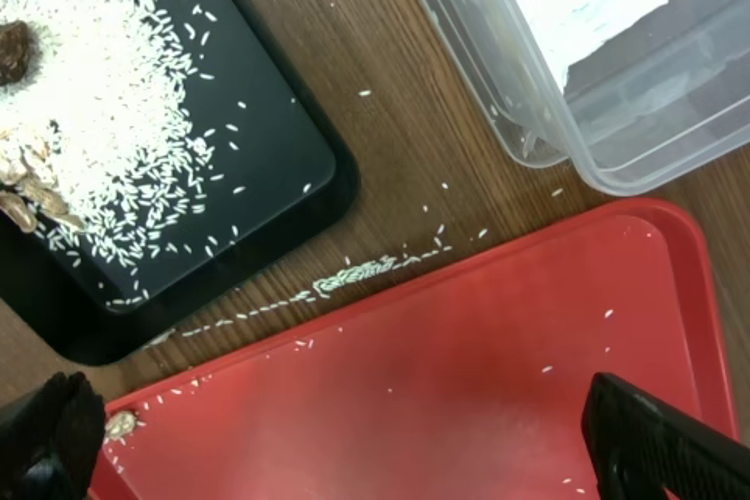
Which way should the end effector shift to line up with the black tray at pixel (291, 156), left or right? left
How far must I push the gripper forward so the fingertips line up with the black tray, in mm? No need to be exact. 188 mm
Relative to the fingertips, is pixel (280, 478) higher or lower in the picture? lower
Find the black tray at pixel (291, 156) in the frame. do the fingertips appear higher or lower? lower
